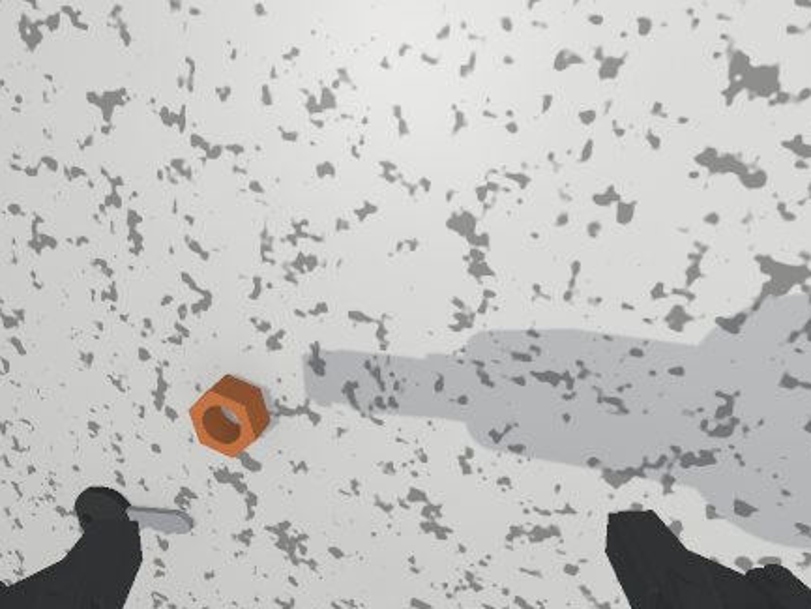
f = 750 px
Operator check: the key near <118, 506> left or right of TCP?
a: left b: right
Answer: a
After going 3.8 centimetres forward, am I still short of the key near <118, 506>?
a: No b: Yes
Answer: b
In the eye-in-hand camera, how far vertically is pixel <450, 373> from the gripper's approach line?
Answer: Up by 1.5 centimetres.
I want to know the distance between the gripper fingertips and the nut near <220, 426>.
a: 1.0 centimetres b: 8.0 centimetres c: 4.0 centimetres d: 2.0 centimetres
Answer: b
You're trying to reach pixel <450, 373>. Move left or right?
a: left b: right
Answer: b
